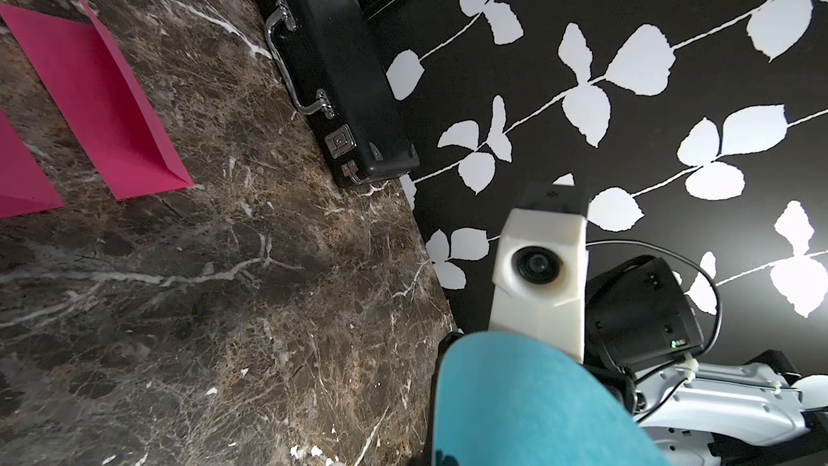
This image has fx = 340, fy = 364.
Q1. Could a parallel gripper set to 4.2 centimetres close around the paper at x=74, y=54?
A1. No

Q2. Tell me the distance from the viewpoint to the paper at x=74, y=54. Answer in centimeters.
A2. 22.8 centimetres

